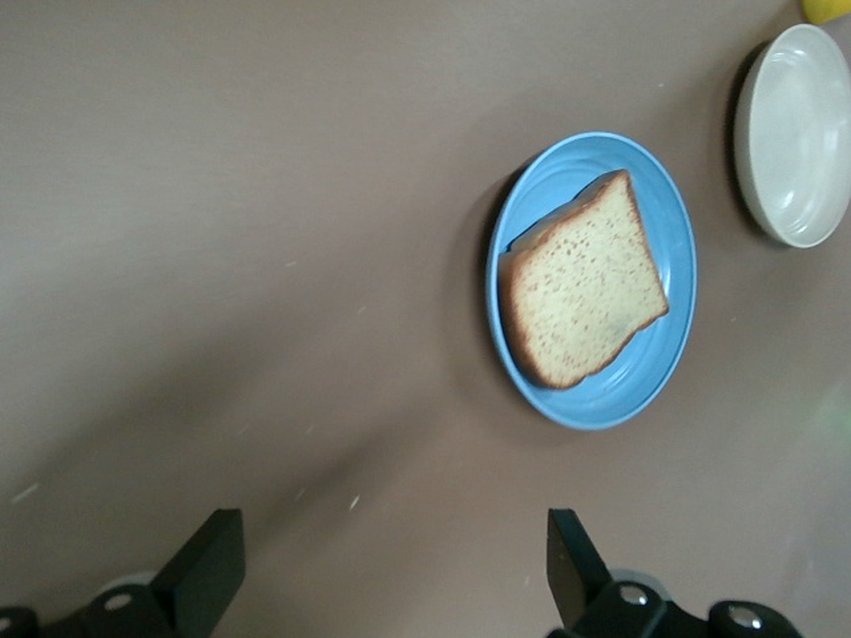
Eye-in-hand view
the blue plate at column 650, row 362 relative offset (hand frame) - Right: 178mm, up: 14mm and forward: 228mm.
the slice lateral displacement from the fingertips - Right: 109mm.
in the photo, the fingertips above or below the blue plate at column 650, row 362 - Below.
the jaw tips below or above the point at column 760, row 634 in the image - Above.
